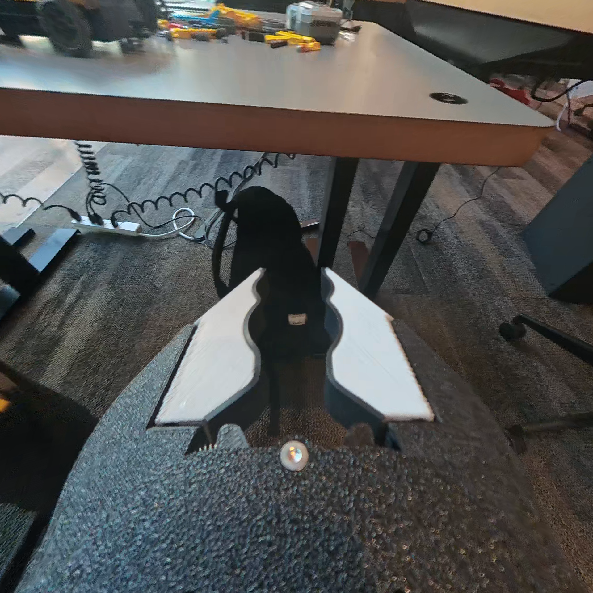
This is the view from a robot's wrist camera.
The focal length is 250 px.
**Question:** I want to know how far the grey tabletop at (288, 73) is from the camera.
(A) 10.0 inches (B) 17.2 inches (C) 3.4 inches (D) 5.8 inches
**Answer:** A

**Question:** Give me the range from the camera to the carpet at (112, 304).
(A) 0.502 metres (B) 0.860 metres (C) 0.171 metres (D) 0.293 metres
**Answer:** B

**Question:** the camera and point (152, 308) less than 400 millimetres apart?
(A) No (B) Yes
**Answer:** A

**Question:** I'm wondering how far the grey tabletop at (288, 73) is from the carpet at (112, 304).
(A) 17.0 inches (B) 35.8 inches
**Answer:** B

